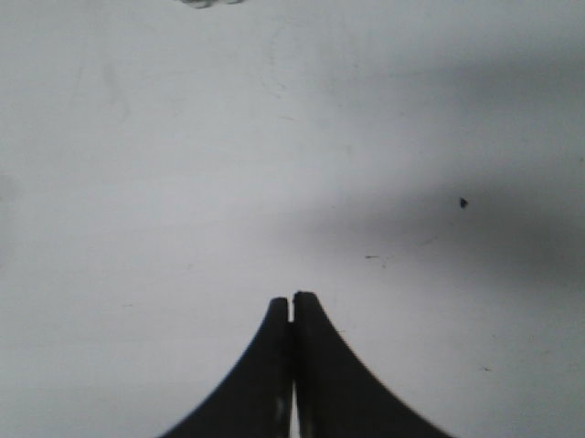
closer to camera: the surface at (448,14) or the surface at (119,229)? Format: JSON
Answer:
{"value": "surface at (448,14)"}
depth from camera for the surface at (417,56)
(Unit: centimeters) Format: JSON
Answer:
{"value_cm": 23.5}
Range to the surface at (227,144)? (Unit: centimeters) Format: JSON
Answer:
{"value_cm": 25.7}
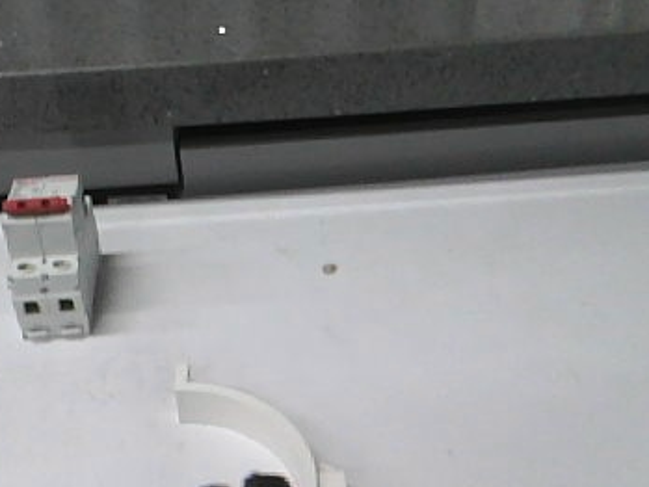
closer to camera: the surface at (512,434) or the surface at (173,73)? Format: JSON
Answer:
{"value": "surface at (512,434)"}
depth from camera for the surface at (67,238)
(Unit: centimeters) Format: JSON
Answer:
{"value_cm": 45.1}
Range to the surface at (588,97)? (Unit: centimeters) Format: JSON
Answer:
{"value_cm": 60.5}
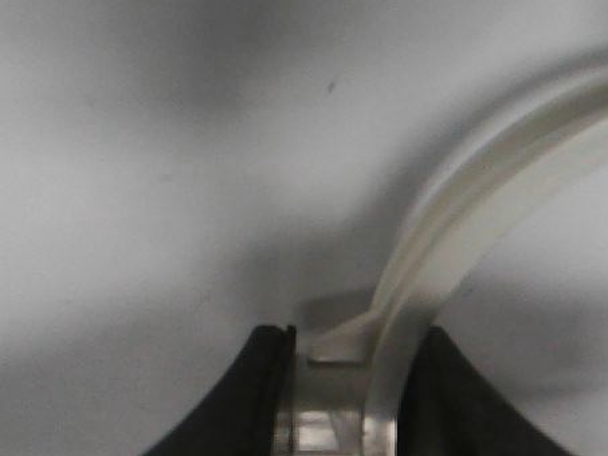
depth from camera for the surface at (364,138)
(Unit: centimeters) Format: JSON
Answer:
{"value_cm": 12.8}
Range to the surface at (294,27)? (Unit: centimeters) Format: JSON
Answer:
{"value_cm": 12.0}
